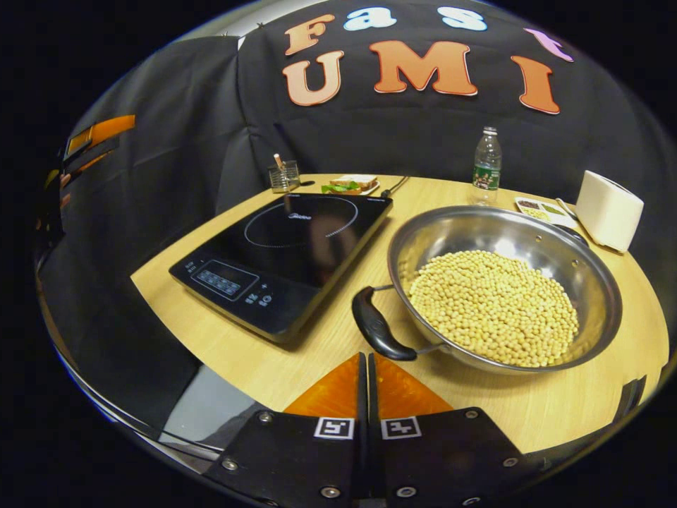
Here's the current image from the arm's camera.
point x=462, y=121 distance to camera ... 22 inches
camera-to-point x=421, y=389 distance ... 3 inches
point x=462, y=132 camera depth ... 24 inches
